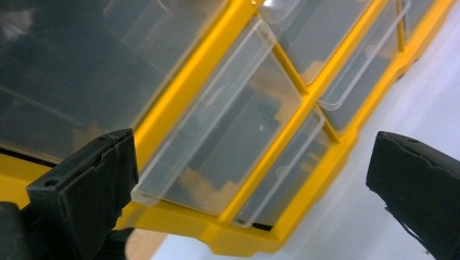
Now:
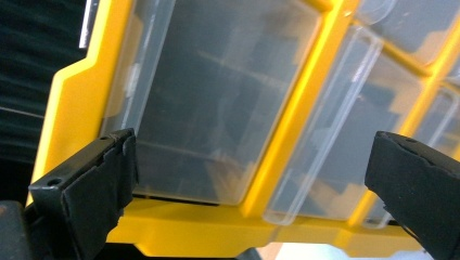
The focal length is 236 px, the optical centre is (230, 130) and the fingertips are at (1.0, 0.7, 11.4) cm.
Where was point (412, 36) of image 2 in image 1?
[303, 58]
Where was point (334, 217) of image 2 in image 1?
[207, 210]
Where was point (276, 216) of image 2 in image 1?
[143, 196]
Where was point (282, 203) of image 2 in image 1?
[150, 184]
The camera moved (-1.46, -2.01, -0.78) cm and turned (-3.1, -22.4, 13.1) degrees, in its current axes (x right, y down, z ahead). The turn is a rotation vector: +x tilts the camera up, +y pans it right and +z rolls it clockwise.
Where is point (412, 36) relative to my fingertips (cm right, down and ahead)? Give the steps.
Match in image 1: (303, 58)
Lens distortion: small
Without the rotation = (303, 58) rotated by (3.1, 22.4, -13.1) degrees = (400, -5)
Shift in y = -5 - 36 = -41 px
Pixels from centre = -5 - 130 = -135 px
Depth = (focal length · move down - pixels from centre · move ahead) / shift = (236 · (-2.01) - (-135) · (-0.78)) / (-41) = (-474.36 - 105.3) / (-41) = -579.66 / (-41) = 14.1 cm
Right of the camera ≈ 11.0 cm
Down from the camera ≈ -5.7 cm
Offset = (right, down, depth) - fingertips = (11.0, -5.7, 14.1) - (1.0, 0.7, 11.4) = (10.0, -6.4, 2.7) cm
Would closing now pinch that exact spot? no
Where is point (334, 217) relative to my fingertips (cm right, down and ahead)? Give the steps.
Match in image 1: (207, 210)
Lens distortion: small
Without the rotation = (207, 210) rotated by (3.1, 22.4, -13.1) degrees = (319, 192)
Shift in y = 192 - 217 = -25 px
Pixels from centre = 192 - 130 = 62 px
Depth = (focal length · move down - pixels from centre · move ahead) / shift = (236 · (-2.01) - 62 · (-0.78)) / (-25) = (-474.36 - (-48.36)) / (-25) = -426 / (-25) = 17.0 cm
Right of the camera = (x - centre x) · depth / focal length = (334 - 230) · 17.0 / 236 = 7.5 cm
Down from the camera = (y - centre y) · depth / focal length = (217 - 130) · 17.0 / 236 = 6.3 cm
Offset = (right, down, depth) - fingertips = (7.5, 6.3, 17.0) - (1.0, 0.7, 11.4) = (6.5, 5.6, 5.6) cm
Would closing now pinch that exact spot? no
